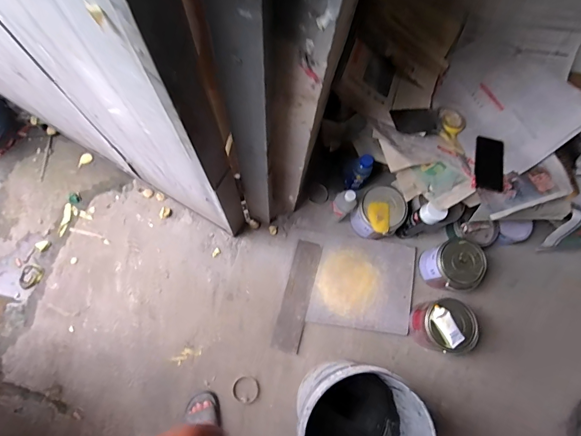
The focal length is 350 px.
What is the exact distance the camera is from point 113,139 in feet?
3.265

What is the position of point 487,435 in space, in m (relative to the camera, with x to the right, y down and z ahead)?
(0.645, 0.713, 1.122)

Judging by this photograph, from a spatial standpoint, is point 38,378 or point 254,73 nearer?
point 254,73

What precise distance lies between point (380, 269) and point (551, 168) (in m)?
0.568

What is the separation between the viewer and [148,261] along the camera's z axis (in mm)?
1249

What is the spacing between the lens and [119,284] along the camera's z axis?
1231 millimetres

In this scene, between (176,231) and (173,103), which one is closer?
(173,103)

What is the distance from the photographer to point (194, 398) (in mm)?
1063

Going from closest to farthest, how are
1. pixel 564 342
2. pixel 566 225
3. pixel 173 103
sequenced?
pixel 173 103 < pixel 566 225 < pixel 564 342

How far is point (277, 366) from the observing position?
3.691 feet

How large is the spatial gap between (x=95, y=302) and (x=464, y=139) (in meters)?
1.339

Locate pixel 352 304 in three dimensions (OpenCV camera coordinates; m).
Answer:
(0.211, 0.294, 1.181)

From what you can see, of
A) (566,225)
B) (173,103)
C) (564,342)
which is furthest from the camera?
(564,342)

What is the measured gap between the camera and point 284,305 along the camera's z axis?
46.59 inches

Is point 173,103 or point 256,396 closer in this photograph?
point 173,103

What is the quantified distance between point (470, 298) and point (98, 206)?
1419 millimetres

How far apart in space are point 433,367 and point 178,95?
1.156 m

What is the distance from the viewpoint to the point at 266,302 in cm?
119.5

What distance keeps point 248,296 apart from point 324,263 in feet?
0.936

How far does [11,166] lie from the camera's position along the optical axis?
1.388 metres

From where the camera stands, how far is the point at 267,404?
108.7 centimetres

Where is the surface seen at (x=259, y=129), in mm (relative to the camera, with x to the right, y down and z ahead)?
(-62, -175, 700)

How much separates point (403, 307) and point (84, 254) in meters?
1.168
